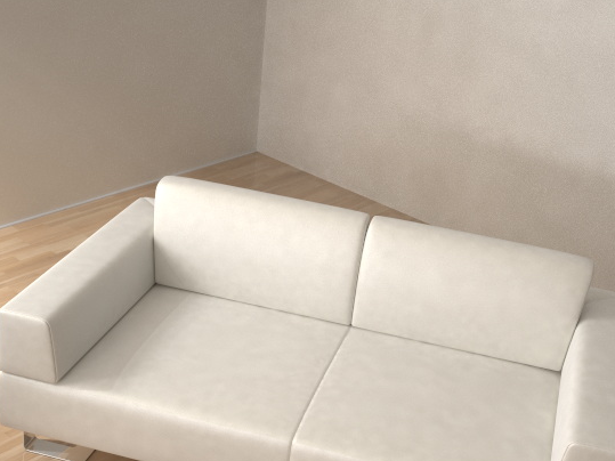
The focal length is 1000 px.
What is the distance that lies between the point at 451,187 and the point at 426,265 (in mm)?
1735

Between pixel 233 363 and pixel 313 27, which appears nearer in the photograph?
pixel 233 363

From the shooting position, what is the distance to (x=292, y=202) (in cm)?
332

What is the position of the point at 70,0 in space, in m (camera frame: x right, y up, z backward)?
(-1.05, 1.02, -4.44)

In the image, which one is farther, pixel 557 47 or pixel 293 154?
pixel 293 154

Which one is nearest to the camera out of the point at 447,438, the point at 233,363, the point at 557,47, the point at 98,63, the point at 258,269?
the point at 447,438

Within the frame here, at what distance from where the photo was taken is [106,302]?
316 centimetres

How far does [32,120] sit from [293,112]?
4.81 ft

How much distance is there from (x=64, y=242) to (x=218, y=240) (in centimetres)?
143

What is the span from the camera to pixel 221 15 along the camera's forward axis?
514cm

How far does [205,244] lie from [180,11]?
195cm

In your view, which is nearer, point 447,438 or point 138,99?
point 447,438

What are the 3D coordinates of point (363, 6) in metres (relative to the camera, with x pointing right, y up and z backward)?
(0.28, 1.12, -4.91)

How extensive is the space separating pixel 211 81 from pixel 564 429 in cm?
315

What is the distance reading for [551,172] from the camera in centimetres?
445

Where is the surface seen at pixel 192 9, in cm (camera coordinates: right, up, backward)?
(-58, 110, -498)

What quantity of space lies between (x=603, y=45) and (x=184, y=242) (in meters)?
1.98

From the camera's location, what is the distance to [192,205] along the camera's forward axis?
3371 mm

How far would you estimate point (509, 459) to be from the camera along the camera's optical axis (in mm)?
2750

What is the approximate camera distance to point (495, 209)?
15.5 feet

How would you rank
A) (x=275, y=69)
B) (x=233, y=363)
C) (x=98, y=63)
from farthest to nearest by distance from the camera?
(x=275, y=69), (x=98, y=63), (x=233, y=363)

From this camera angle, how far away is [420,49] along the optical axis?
4749 millimetres

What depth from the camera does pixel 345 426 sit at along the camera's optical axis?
284 centimetres
